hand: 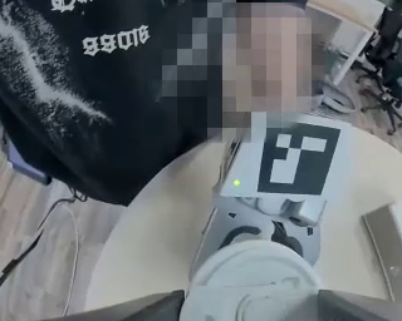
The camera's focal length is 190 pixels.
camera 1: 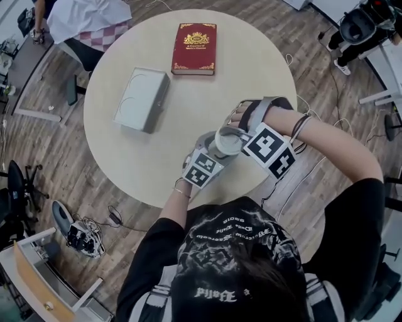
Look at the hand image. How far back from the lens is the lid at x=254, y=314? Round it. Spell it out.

eight centimetres

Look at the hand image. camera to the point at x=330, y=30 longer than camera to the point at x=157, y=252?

yes

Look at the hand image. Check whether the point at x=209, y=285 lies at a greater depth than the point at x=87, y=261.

no

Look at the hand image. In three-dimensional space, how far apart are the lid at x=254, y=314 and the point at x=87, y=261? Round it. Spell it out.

one hundred twenty-two centimetres

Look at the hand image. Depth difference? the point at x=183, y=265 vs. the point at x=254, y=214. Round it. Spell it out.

ten centimetres

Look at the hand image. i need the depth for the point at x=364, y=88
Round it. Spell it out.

one hundred seventy-three centimetres

